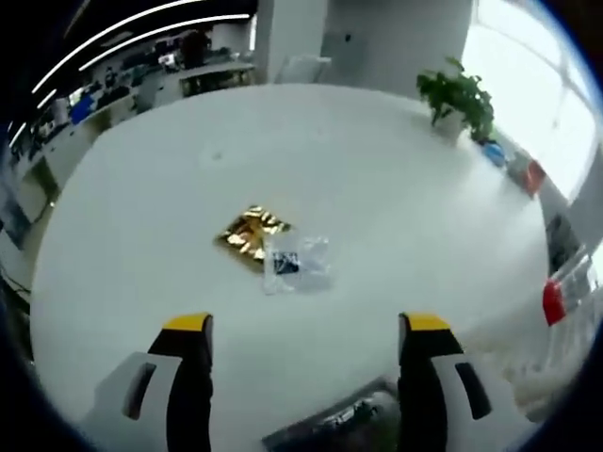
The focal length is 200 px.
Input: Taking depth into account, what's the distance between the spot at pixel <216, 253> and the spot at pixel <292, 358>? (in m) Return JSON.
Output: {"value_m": 0.123}
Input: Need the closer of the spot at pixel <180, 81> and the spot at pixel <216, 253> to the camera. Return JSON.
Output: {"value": "spot at pixel <216, 253>"}
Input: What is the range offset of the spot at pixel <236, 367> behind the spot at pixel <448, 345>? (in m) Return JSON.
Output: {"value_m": 0.061}
